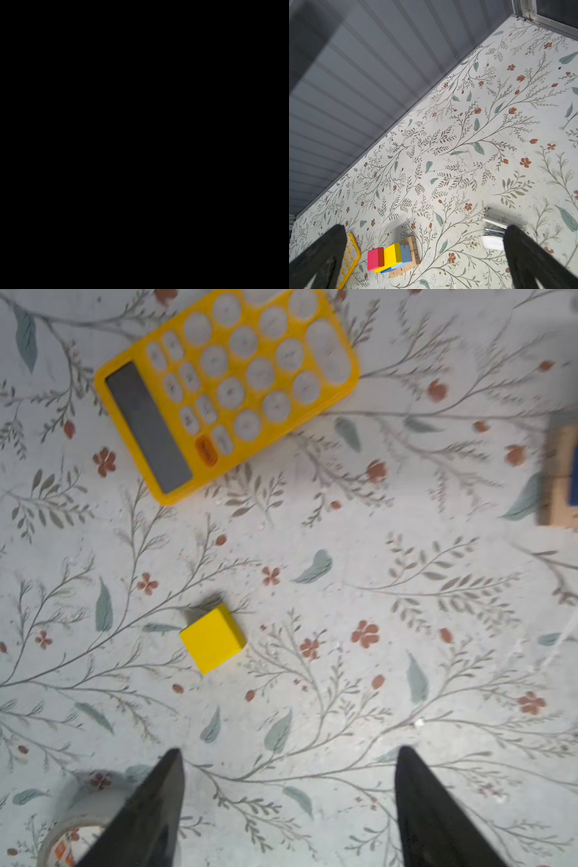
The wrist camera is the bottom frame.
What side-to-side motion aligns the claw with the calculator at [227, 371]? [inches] 1.3 left
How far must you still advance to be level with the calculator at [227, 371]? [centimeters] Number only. 17.3
